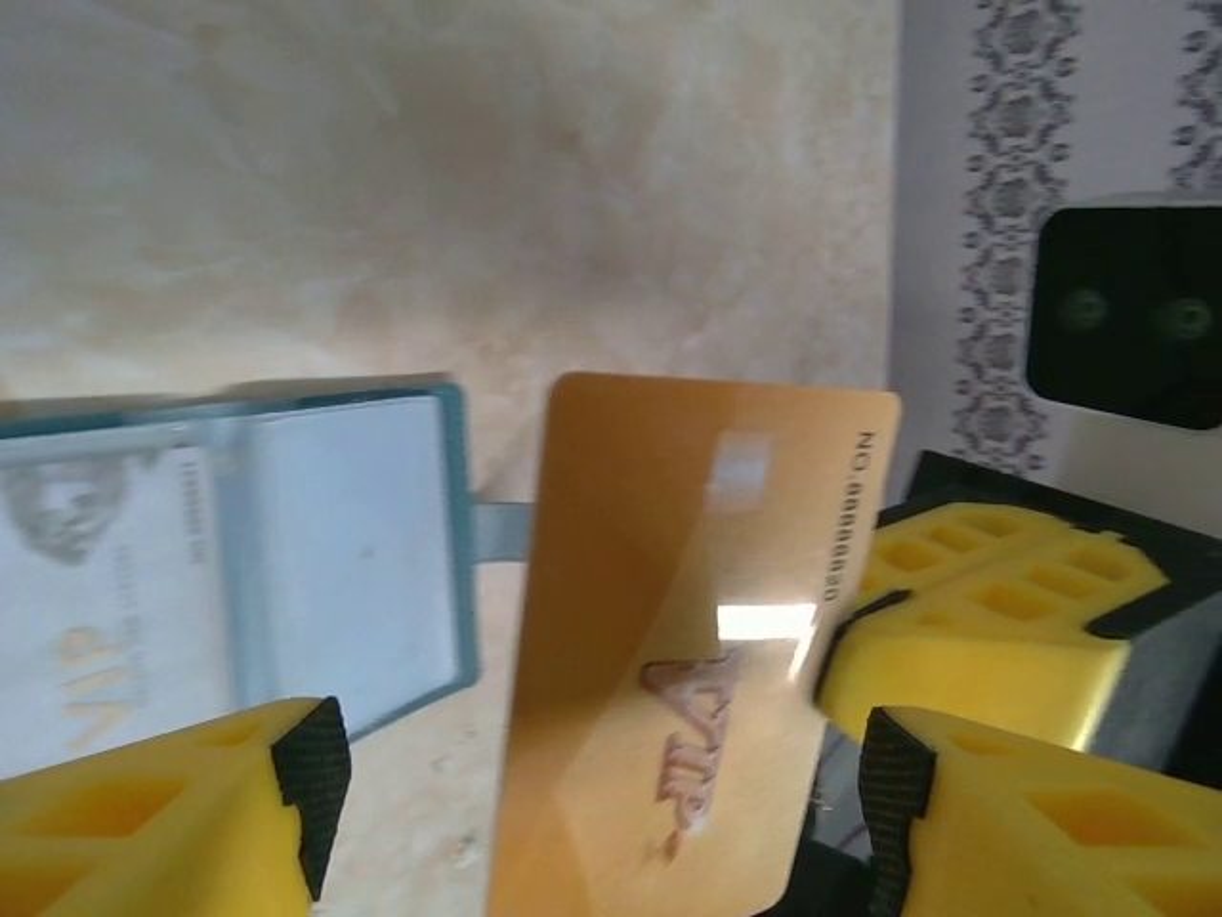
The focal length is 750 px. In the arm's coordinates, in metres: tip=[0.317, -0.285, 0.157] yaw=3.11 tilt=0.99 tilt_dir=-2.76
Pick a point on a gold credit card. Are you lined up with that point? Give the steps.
Gold credit card: at (671, 629)
Where the gripper would land, going straight down: (604, 739)
Offset right in the picture ≈ 0.006 m
Offset up in the picture ≈ 0.014 m
Picture right, in the arm's axes = (cos(yaw), sin(yaw)) = (cos(3.11), sin(3.11)) = (-1.000, 0.032)
Picture up, in the arm's axes = (-sin(yaw), cos(yaw)) = (-0.032, -1.000)
Move = offset right × picture right + offset up × picture up = 0.006 × (-1.000, 0.032) + 0.014 × (-0.032, -1.000) = (-0.006, -0.014) m
Goal = tip + move = (0.317, -0.285) + (-0.006, -0.014) = (0.311, -0.299) m
Distance to move = √((-0.006)² + (-0.014)²) = 0.015 m
Lined up (within 0.02 m)? 0.015 < 0.02, so yes
